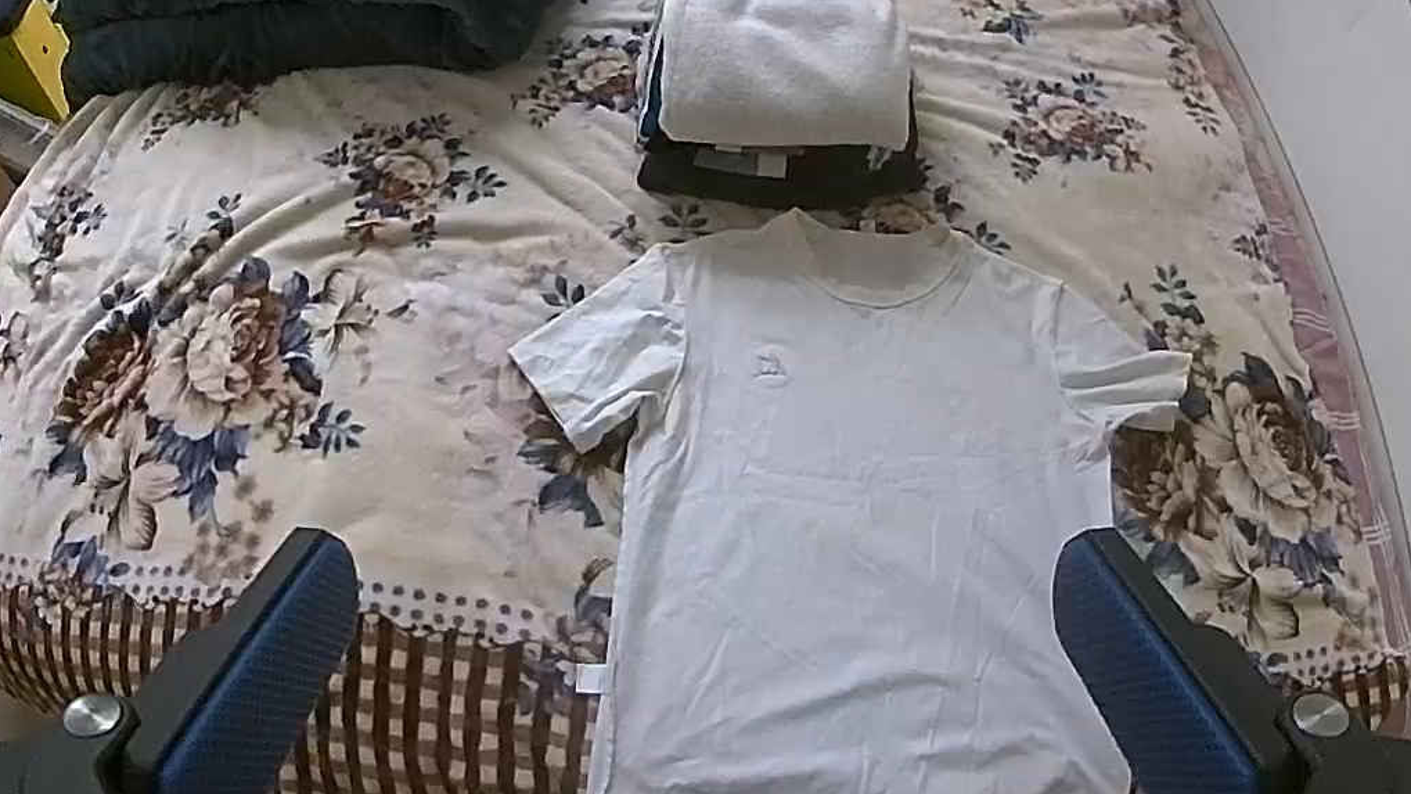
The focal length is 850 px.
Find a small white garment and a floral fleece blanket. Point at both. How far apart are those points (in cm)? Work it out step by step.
Small white garment: at (760, 60), depth ≈ 84.3 cm
Floral fleece blanket: at (245, 316), depth ≈ 82.5 cm
Difference across the image ≈ 61.9 cm
Depth difference = 84.3 − 82.5 = 1.8 cm
Total distance = √(difference across the image² + depth difference²) = √(61.9² + 1.8²) = 61.9 cm
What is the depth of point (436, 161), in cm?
96.5
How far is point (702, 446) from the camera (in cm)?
77.2
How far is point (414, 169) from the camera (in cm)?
95.7
